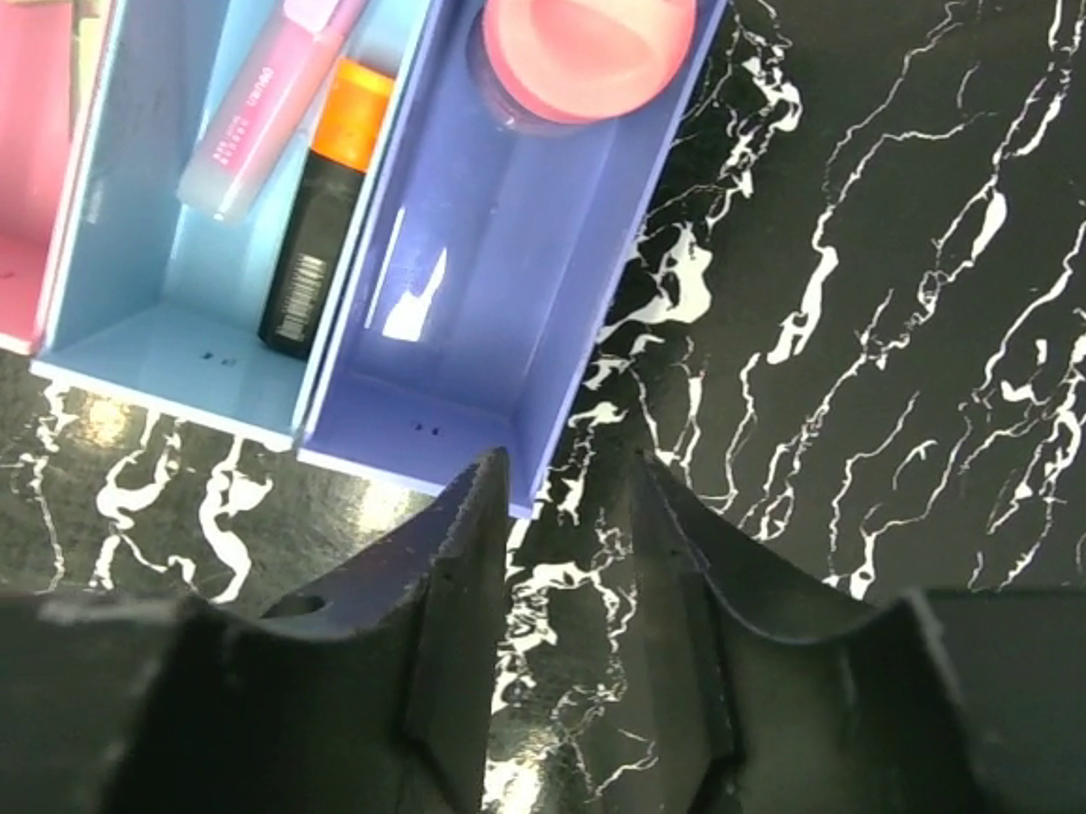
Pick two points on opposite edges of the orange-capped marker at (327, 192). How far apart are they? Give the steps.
Actual size ≈ 10.5 cm
Endpoints: (277, 350), (367, 67)
Size in the image = √((367 − 277)² + (350 − 67)²) = 297 px
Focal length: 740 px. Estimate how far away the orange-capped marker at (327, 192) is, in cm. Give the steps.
Depth = focal length × actual size ÷ size in the image = 740 × 10.5 ÷ 297 = 26.2 cm
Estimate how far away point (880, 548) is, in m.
0.339
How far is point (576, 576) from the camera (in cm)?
32.8
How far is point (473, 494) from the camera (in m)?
0.117
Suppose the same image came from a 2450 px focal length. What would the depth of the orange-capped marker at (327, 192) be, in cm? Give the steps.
Depth = focal length × actual size ÷ size in the image = 2450 × 10.5 ÷ 297 = 86.6 cm
